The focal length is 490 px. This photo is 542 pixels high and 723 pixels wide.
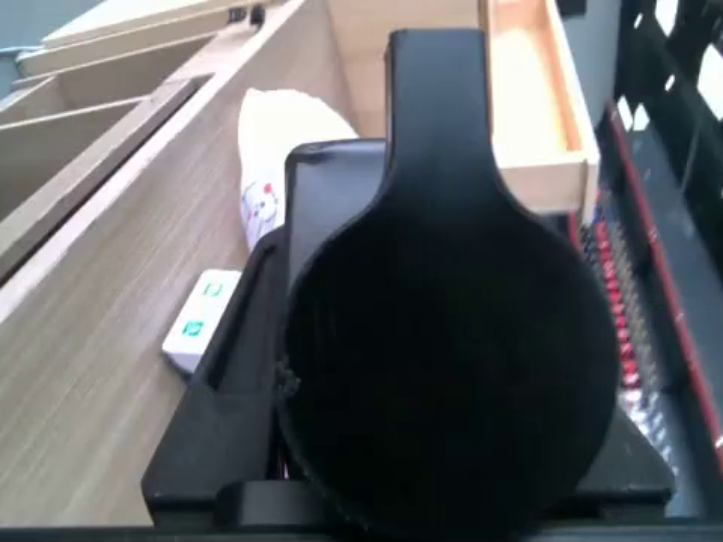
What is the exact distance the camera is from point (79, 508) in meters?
0.333

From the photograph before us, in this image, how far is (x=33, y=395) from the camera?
30.1 centimetres

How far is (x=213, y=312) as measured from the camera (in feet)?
1.379

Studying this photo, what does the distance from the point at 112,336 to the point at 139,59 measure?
0.757m

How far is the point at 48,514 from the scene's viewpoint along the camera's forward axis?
306 millimetres

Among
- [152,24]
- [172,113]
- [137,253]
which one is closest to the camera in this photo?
[137,253]

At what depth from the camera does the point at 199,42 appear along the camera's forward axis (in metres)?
0.879

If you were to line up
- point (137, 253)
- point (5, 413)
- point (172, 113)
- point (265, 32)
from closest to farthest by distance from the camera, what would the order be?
point (5, 413), point (137, 253), point (172, 113), point (265, 32)

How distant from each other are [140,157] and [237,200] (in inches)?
5.60

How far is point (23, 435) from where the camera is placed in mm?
293

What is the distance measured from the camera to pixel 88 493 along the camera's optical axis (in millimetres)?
342

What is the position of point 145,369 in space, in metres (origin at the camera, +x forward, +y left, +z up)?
(0.404, 0.184, -0.084)

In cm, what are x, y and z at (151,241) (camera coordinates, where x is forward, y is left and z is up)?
(41.1, 18.2, 2.6)

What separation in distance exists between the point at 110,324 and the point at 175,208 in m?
0.127

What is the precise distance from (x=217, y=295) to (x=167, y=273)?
51 millimetres

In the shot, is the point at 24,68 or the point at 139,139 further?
the point at 24,68

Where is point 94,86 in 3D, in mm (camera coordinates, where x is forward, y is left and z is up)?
(967, 552, 382)

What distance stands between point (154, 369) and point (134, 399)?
0.031 m

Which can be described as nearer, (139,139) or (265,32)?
(139,139)

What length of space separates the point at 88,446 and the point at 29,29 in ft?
3.830

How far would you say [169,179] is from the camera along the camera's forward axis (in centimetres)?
43.5

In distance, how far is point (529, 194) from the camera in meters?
1.039

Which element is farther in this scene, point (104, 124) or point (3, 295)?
point (104, 124)
